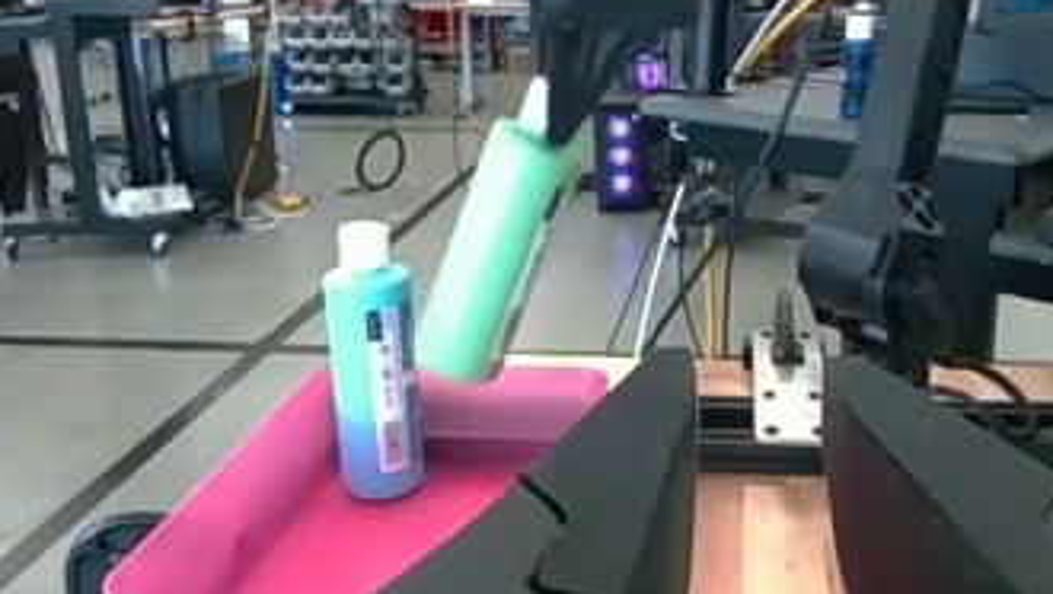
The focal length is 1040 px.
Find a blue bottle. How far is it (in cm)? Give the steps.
Pixel: (371, 372)
Edges: (363, 221), (381, 498)
Span in pixels = √((381 - 363)² + (498 - 221)²) = 278 px
Actual span ≈ 16.6 cm
Distance from the camera = focal length × actual span / span in pixels = 1040 × 16.6 / 278 = 62.1 cm
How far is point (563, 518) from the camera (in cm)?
6.9
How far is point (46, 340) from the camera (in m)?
2.985
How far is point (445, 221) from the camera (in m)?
4.090
